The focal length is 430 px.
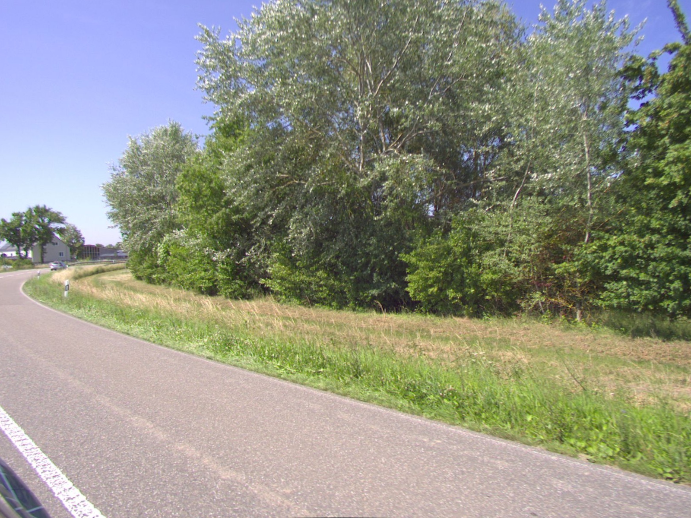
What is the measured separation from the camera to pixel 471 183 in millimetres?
23604

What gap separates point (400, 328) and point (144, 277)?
3852 cm

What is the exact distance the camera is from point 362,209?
1931 centimetres

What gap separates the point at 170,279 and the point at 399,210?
22343mm

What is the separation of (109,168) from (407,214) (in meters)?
30.6

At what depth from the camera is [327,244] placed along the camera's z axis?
59.2ft

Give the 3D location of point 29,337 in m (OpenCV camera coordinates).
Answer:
(-6.79, 1.64, 9.18)

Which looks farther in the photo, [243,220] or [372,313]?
[243,220]

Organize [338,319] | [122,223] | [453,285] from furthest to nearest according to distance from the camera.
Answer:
[122,223] → [338,319] → [453,285]

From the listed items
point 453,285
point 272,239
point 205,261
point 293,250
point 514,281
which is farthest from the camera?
point 205,261

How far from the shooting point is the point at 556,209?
12.1 metres

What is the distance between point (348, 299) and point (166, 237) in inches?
815

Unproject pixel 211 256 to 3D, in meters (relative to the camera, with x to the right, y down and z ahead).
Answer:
(-7.76, -0.13, 24.94)

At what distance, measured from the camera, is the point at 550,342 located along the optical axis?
11.3m

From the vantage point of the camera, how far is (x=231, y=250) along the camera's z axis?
24193 millimetres

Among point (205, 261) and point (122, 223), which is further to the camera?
point (122, 223)

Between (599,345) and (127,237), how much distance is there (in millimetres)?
40448

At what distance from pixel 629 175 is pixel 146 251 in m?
36.3

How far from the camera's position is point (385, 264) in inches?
665

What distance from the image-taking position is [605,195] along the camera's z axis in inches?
518

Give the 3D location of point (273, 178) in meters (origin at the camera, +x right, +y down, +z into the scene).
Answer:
(-3.32, -3.59, 19.73)

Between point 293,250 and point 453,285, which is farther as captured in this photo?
point 293,250

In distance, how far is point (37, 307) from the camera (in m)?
16.3
